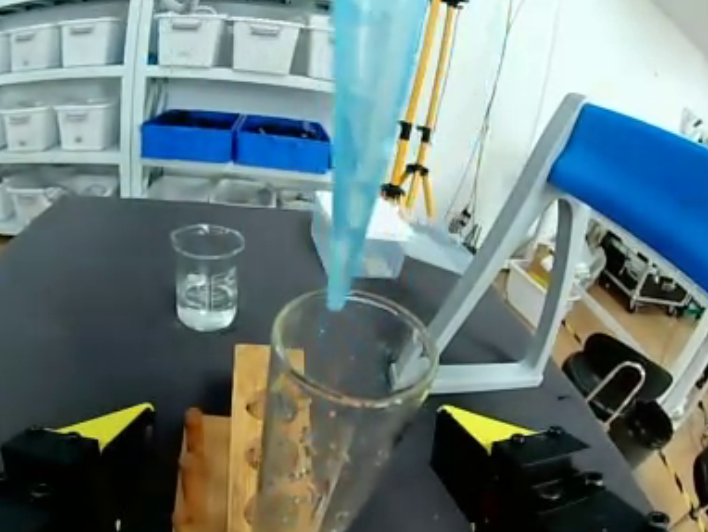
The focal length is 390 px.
Which has the larger depth value, pixel (618, 221) or pixel (136, 308)?
A: pixel (136, 308) B: pixel (618, 221)
Answer:
A
Measure how far pixel (136, 308) and pixel (80, 36) are from each other.
A: 170 centimetres B: 121 centimetres C: 239 centimetres D: 86 centimetres
Answer:
A
Say which is more distant from the camera: pixel (80, 36) or pixel (547, 184).
A: pixel (80, 36) B: pixel (547, 184)
Answer:
A
Straight-line distance, pixel (479, 197) to pixel (547, 184)?
A: 254 centimetres B: 88 centimetres C: 431 centimetres D: 150 centimetres
Answer:
A
Tell me: pixel (143, 71) or pixel (45, 401), which is nearer the camera?
A: pixel (143, 71) B: pixel (45, 401)
Answer:
B
distance camera pixel (479, 197)
A: 453 centimetres B: 264 centimetres
Answer:
B
